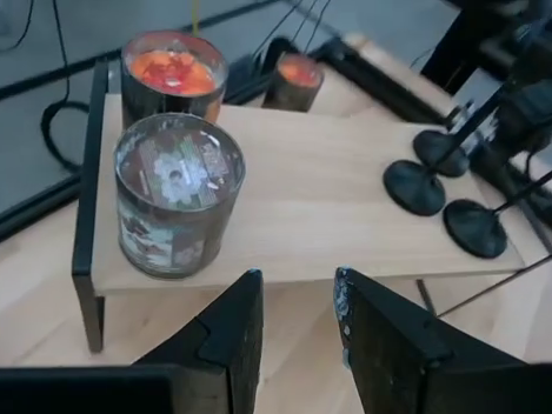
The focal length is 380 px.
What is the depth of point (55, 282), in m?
0.392
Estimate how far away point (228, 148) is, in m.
0.241
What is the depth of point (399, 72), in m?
0.799
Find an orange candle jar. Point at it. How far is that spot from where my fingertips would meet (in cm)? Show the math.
Where the fingertips would meet: pixel (296, 282), depth: about 11.0 cm
Orange candle jar: pixel (175, 66), depth: about 29.6 cm
Forward = object depth - fingertip depth = 29.6 - 11.0 = 18.6 cm
Right of the fingertips: about -7.6 cm
Down from the fingertips: about -13.6 cm
Total distance = sqrt(forward^2 + right^2 + down^2) = sqrt(18.6^2 + (-7.6)^2 + (-13.6)^2) = 24.3 cm
